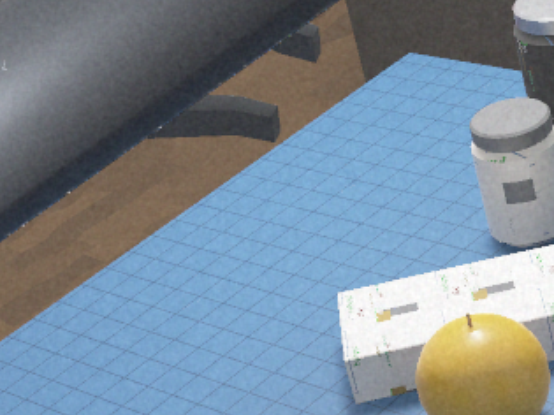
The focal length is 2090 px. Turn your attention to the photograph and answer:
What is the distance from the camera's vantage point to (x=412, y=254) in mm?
1548

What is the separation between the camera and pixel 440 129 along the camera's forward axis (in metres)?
1.71

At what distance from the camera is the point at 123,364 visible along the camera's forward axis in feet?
4.96

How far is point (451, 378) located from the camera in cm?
128.0

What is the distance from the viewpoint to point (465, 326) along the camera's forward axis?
4.264 feet

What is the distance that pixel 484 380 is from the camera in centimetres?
127.4

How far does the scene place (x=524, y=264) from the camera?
1.43 meters

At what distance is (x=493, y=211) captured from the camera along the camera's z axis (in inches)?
59.47

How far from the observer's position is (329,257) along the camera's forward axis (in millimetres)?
1573
